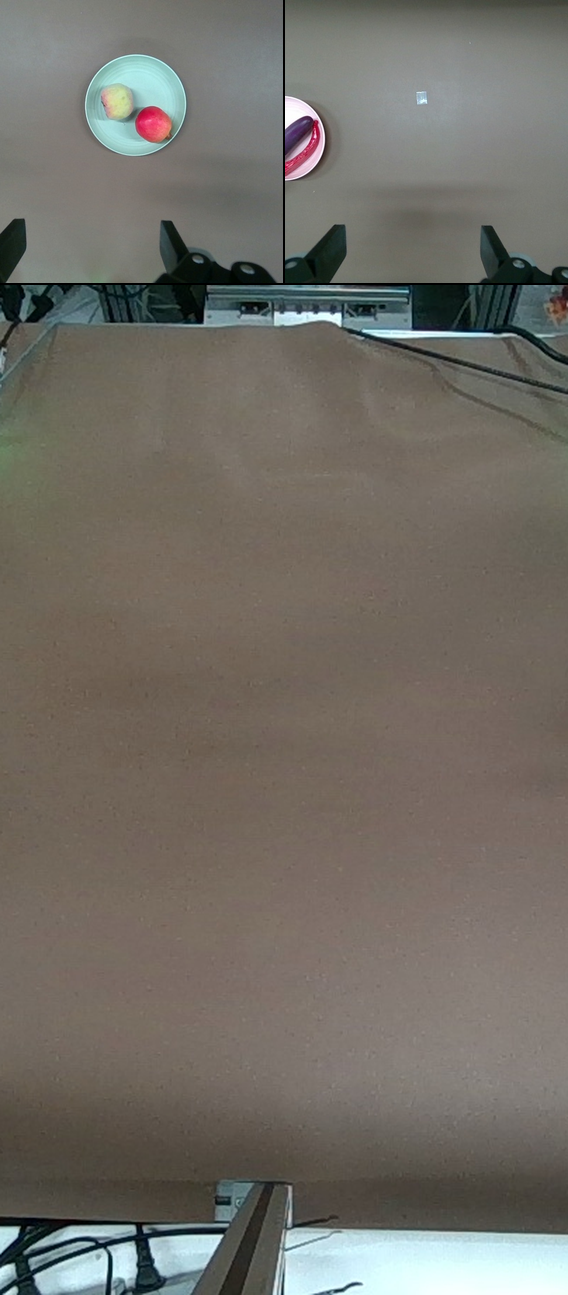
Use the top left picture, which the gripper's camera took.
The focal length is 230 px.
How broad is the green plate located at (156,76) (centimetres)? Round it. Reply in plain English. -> The physical width of the green plate located at (156,76) comes out to 23 cm.
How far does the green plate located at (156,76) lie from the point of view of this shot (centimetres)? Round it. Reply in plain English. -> The green plate located at (156,76) appears at a camera distance of 51 cm.
